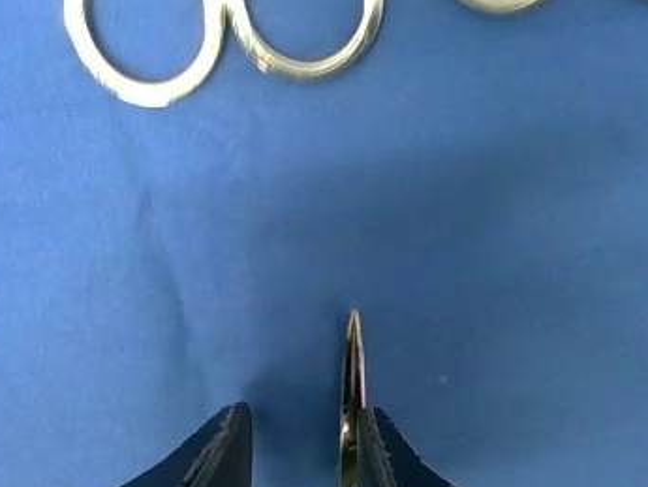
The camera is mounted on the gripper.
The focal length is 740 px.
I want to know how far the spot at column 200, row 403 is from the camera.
15.3 centimeters

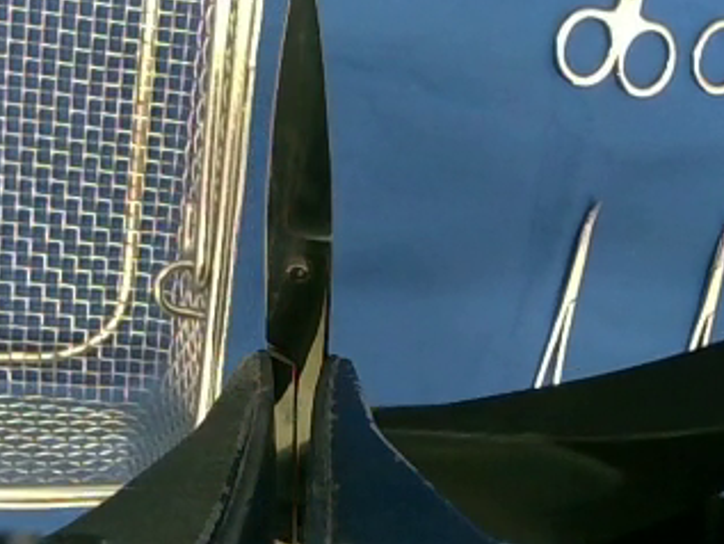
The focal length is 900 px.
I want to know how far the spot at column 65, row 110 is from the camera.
28.8 centimeters

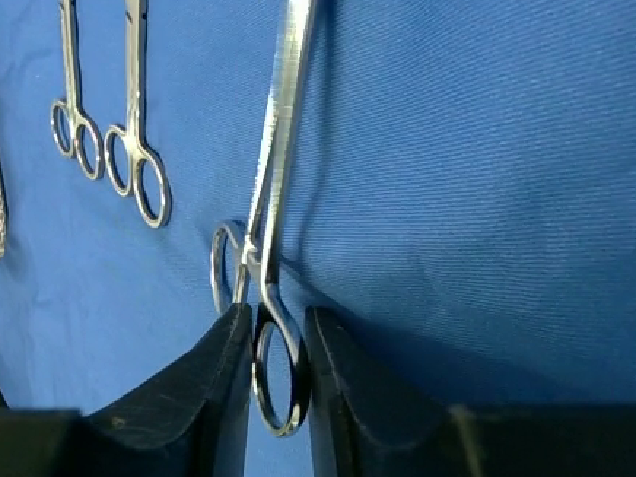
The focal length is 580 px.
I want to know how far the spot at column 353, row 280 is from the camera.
13.2 centimeters

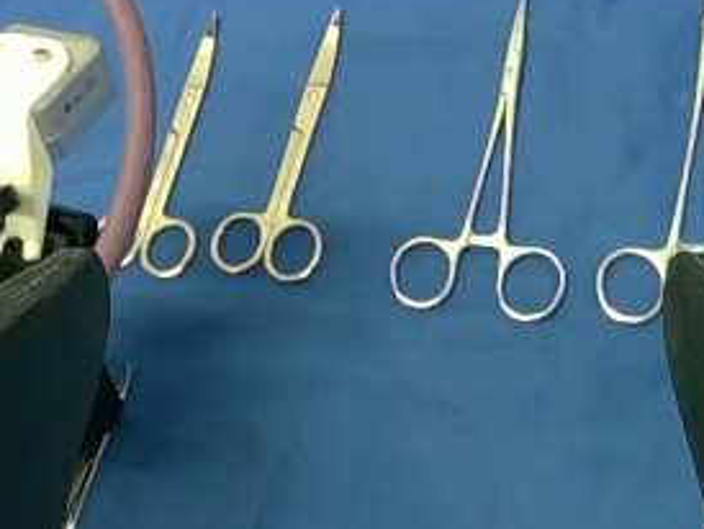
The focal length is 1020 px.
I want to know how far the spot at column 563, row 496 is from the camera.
37.7 centimeters

